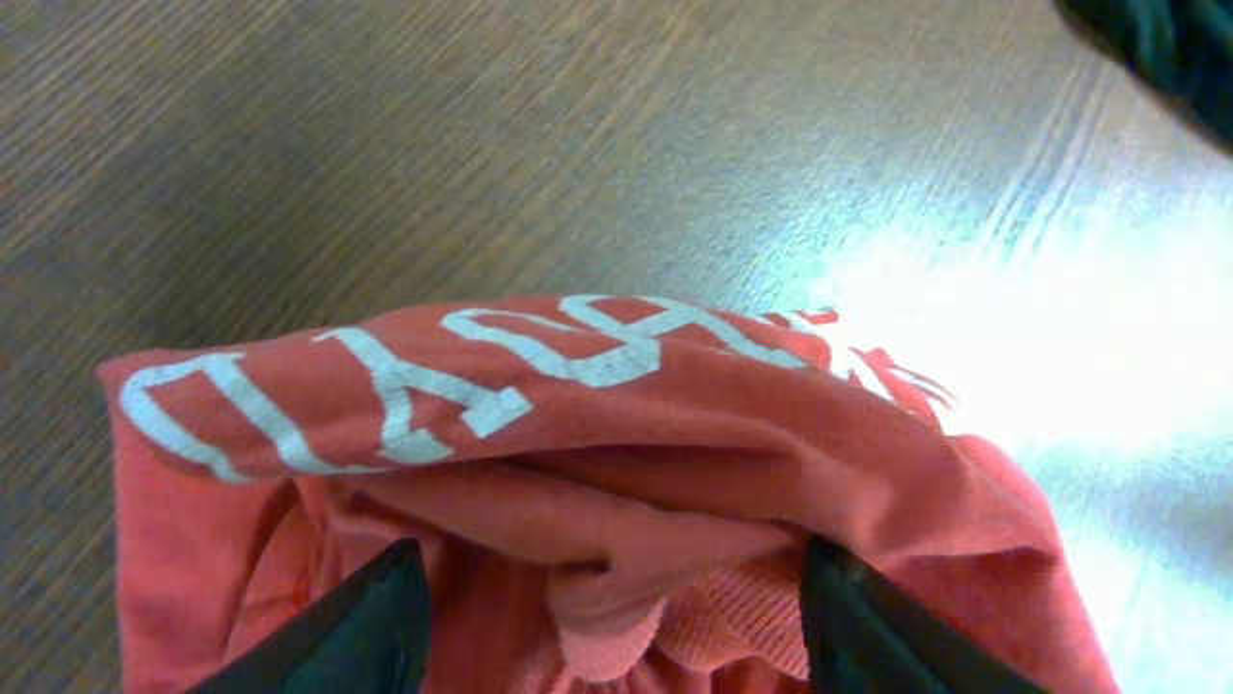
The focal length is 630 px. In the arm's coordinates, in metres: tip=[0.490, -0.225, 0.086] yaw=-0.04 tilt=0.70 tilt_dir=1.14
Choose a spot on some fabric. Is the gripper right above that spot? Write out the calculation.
Fabric: at (613, 446)
Going straight down, the gripper lands at: (612, 569)
Gap right in the image ≈ -0.002 m
Gap up in the image ≈ 0.018 m
Image right, in the arm's axes = (cos(yaw), sin(yaw)) = (cos(-0.04), sin(-0.04)) = (0.999, -0.040)
Image up, in the arm's axes = (-sin(yaw), cos(yaw)) = (0.040, 0.999)
Move = gap right · image right + gap up · image up = -0.002 · (0.999, -0.040) + 0.018 · (0.040, 0.999) = (-0.001, 0.018) m
Target = tip + move = (0.490, -0.225) + (-0.001, 0.018) = (0.489, -0.207) m
Length of the move = √((-0.001)² + 0.018²) = 0.018 m
Lined up (within 0.02 m)? 0.018 < 0.02, so yes
